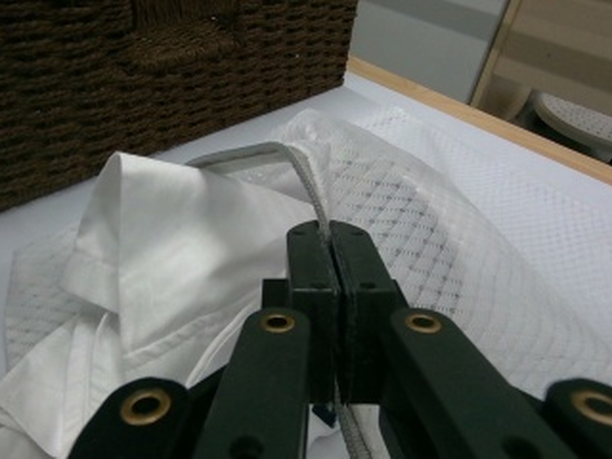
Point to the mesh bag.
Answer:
[429, 211]

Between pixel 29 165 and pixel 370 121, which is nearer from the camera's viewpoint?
pixel 29 165

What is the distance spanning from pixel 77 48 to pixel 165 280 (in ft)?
0.55

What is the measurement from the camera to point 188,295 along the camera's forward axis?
146 mm

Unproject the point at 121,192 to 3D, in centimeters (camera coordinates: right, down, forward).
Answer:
(-6.3, -1.3, 13.8)

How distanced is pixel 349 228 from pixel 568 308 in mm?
187

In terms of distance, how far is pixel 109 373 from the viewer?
5.73 inches

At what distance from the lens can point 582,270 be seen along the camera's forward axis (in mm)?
262

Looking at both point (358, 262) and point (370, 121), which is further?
point (370, 121)

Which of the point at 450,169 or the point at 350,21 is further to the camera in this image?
the point at 350,21

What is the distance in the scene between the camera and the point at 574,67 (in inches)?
46.79

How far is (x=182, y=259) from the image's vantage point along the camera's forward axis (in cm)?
14.9

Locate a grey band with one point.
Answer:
(266, 153)

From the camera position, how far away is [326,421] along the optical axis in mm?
171

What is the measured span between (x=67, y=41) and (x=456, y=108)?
0.37 metres

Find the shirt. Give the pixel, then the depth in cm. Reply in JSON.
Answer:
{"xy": [171, 249], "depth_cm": 14.9}

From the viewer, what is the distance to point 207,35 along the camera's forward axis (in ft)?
0.94

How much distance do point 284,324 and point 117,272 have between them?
0.344ft

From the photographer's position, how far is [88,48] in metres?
0.23

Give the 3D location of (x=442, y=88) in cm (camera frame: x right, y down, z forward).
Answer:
(46.2, -47.6, 142.5)
